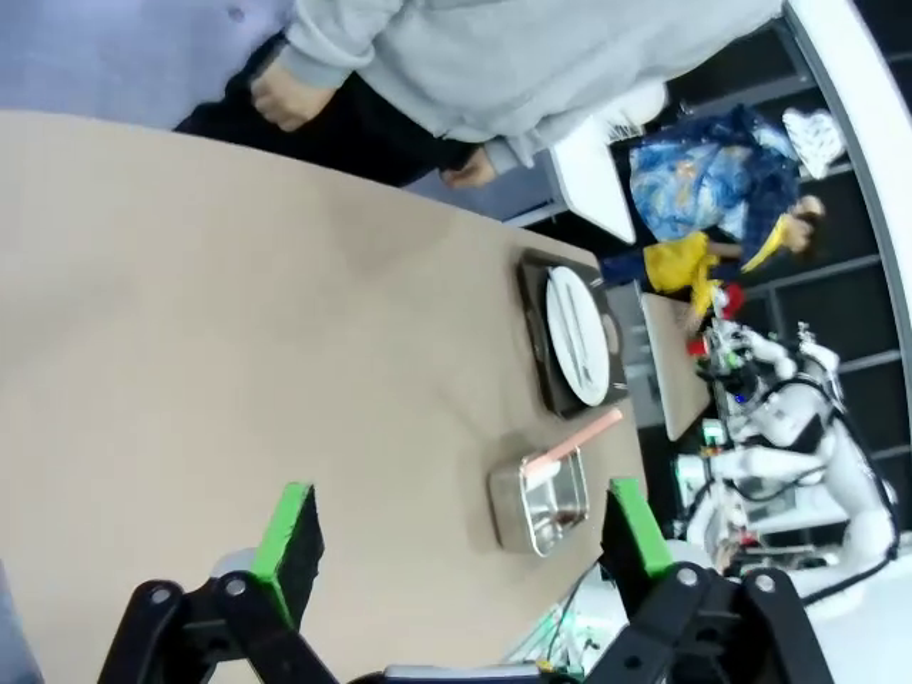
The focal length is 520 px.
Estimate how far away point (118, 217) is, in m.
0.322
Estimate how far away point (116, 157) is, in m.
0.323
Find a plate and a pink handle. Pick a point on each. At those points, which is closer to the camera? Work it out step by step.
Plate: at (574, 319), depth ≈ 93.8 cm
Pink handle: at (559, 452), depth ≈ 62.8 cm
Comparison: 62.8 < 93.8
Closer: pink handle
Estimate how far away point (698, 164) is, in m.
1.704
